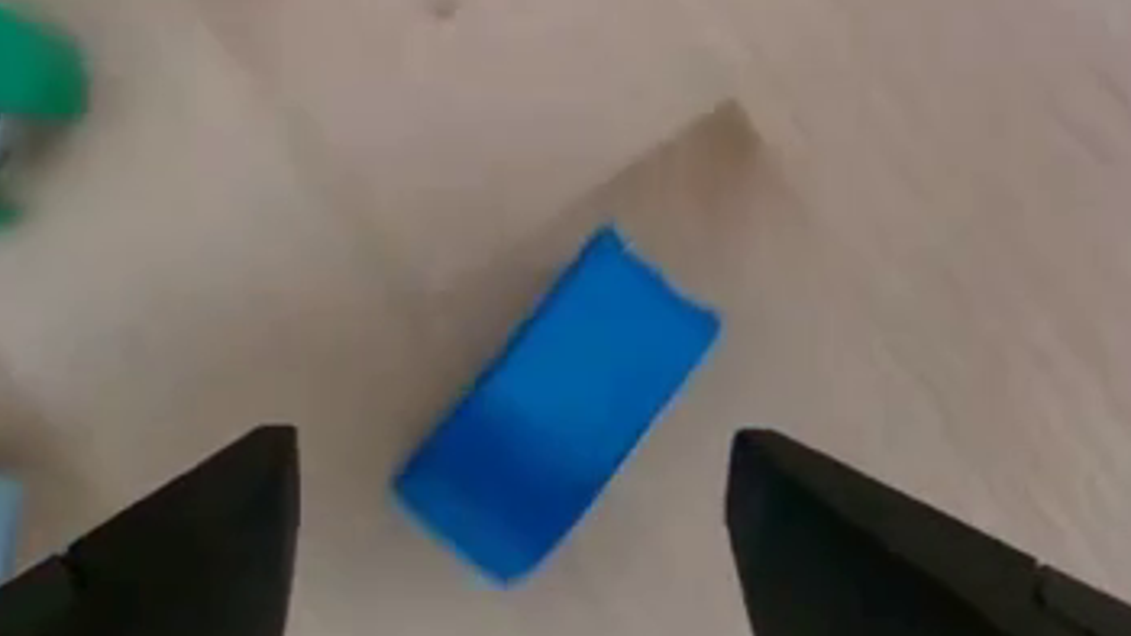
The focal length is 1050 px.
Jaw opening for the small blue block located at (508, 472)? Use centimetres.
1.8 centimetres
What distance separates the small blue block located at (508, 472) from the camera? Use centimetres.
10.9 centimetres
In the real world, how long is the small blue block located at (508, 472)? Use centimetres.
3.6 centimetres
